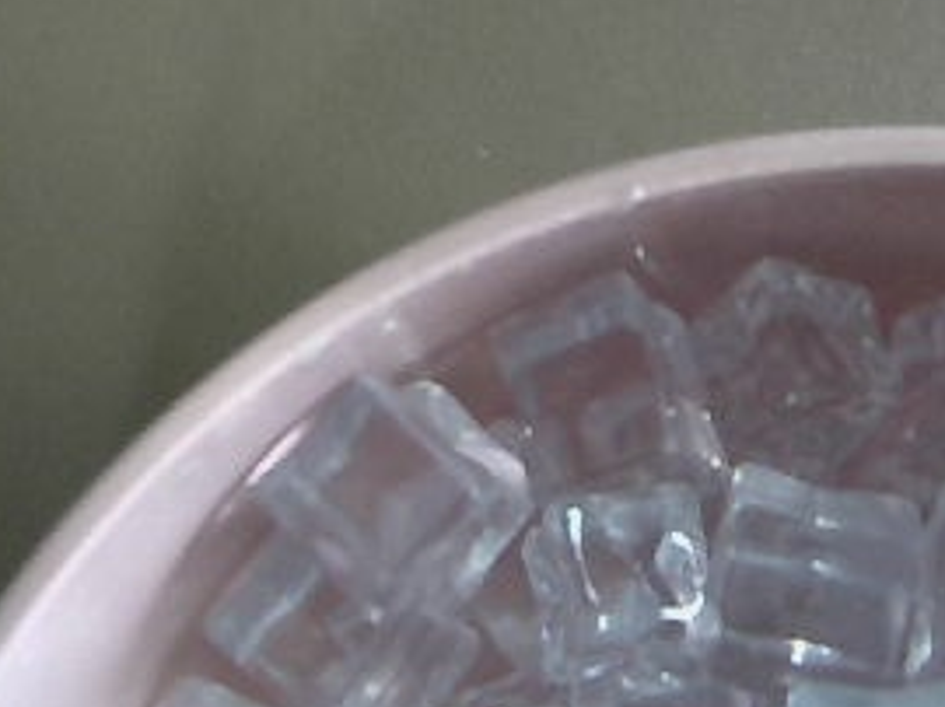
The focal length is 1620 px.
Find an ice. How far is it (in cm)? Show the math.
Pixel: (817, 568)
Opposite edges: (712, 575), (922, 575)
Size in the image = 922 - 712 = 210 px
Physical size: about 2.5 cm
Distance = focal length * physical size / size in the image = 1620 * 2.5 / 210 = 19.3 cm
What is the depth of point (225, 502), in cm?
18.9
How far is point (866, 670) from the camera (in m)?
0.194
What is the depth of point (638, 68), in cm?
24.8
